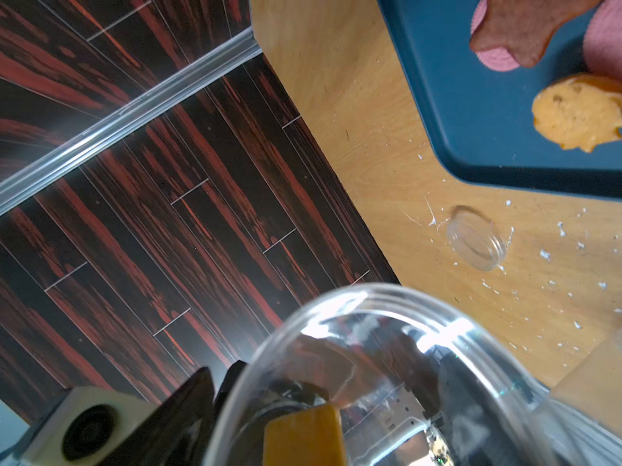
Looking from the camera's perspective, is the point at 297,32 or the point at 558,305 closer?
the point at 558,305

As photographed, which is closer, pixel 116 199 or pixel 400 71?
pixel 400 71

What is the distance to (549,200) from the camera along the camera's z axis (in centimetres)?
18.8

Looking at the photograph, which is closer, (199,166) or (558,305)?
(558,305)

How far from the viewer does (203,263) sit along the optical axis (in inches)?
27.80

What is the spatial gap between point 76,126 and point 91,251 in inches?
10.71

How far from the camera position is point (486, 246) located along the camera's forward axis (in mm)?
278

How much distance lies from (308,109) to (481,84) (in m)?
0.416

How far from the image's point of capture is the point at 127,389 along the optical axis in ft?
2.332

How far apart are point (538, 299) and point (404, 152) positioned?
0.208 metres

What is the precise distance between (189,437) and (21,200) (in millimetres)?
833

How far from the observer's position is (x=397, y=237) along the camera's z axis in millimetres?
517

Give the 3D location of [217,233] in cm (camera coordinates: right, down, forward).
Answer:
(-24.4, 0.2, 70.3)

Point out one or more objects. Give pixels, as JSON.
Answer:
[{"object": "jar", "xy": [390, 342]}, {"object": "orange cookie", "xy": [300, 435]}]

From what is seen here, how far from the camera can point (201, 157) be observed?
2.221 ft

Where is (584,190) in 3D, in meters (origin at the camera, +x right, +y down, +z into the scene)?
(0.166, -0.024, 0.149)

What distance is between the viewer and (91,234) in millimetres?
660

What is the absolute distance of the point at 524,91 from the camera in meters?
0.157
